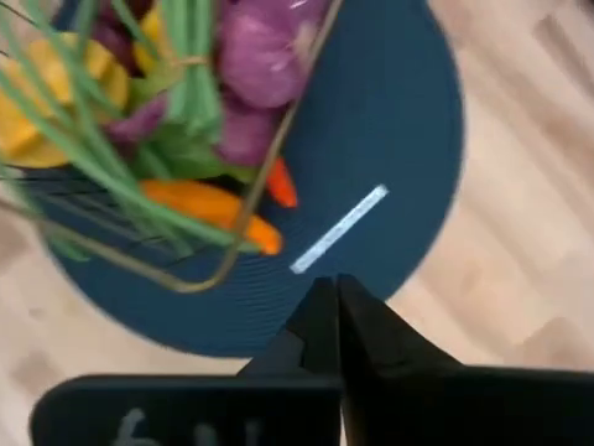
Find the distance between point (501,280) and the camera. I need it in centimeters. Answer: Approximately 32.6 cm.
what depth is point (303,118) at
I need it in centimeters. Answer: Approximately 33.0 cm.
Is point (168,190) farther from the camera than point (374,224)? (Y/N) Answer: N.
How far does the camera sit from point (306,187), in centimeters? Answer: Approximately 32.9 cm.
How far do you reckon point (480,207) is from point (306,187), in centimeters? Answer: Approximately 14.1 cm.
